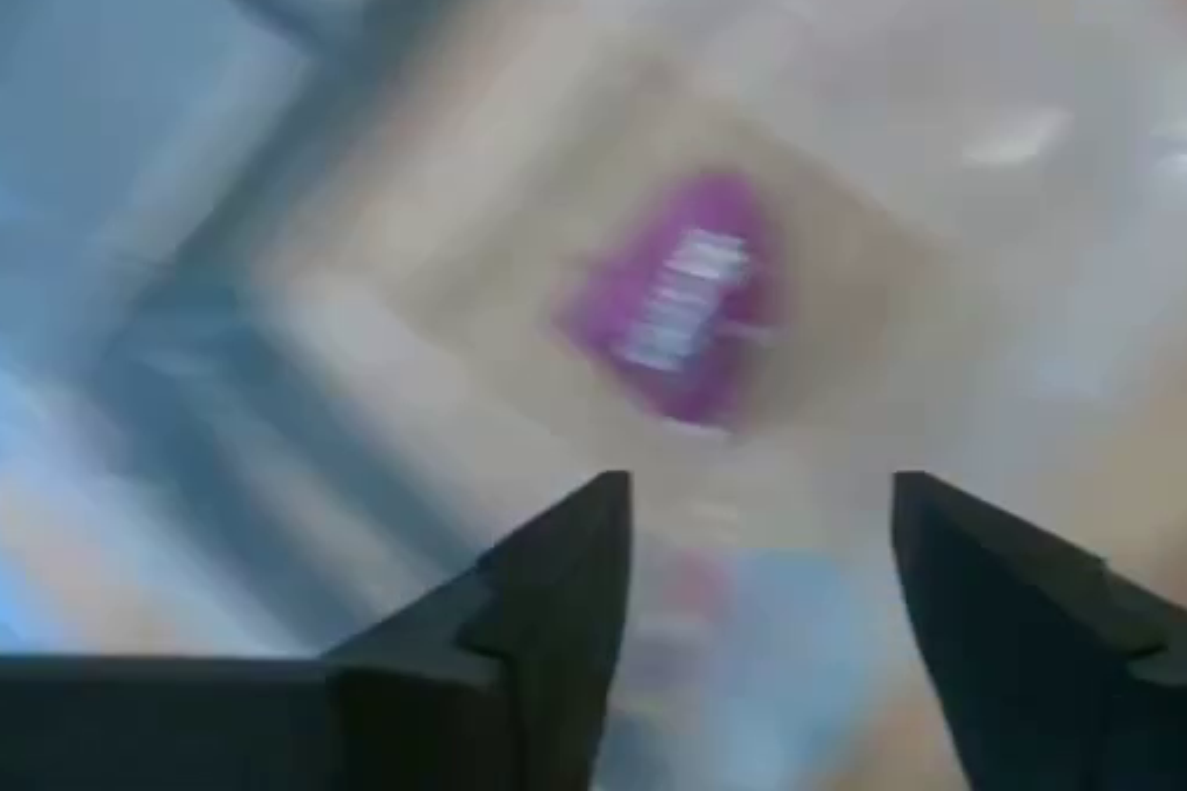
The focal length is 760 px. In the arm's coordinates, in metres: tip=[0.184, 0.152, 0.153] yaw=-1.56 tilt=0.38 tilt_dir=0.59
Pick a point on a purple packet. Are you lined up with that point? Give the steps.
Purple packet: at (670, 300)
Spot straight below the gripper: (833, 413)
Offset right in the picture ≈ -0.059 m
Offset up in the picture ≈ 0.040 m
Picture right, in the arm's axes = (cos(yaw), sin(yaw)) = (cos(-1.56), sin(-1.56)) = (0.011, -1.000)
Picture up, in the arm's axes = (-sin(yaw), cos(yaw)) = (1.000, 0.011)
Move = offset right × picture right + offset up × picture up = -0.059 × (0.011, -1.000) + 0.040 × (1.000, 0.011) = (0.039, 0.059) m
Goal = tip + move = (0.184, 0.152) + (0.039, 0.059) = (0.223, 0.211) m
Length of the move = √(0.039² + 0.059²) = 0.071 m
Lined up (within 0.02 m)? 0.071 ≥ 0.02, so no
